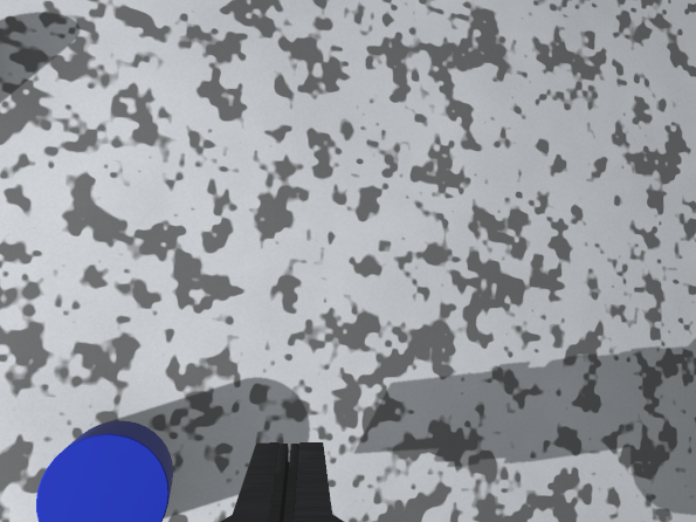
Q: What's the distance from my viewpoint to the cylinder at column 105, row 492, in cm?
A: Depth: 12.7 centimetres.
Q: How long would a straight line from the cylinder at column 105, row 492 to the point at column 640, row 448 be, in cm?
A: Around 16.9 centimetres.
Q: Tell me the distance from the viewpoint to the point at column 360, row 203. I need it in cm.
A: It's roughly 17.5 centimetres from the lens.
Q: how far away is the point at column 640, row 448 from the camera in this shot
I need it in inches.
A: That's 7.5 inches.
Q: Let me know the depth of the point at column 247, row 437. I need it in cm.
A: 15.7 centimetres, roughly.
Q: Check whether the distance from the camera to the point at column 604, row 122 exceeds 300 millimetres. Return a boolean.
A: false
